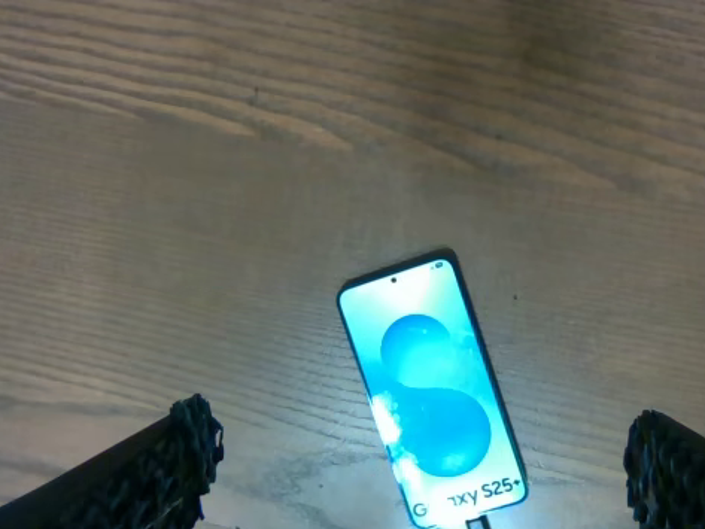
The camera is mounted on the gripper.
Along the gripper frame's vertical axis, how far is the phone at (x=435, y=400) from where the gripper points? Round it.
down: 13 centimeters

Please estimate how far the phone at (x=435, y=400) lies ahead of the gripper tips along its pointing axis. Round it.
16 centimeters

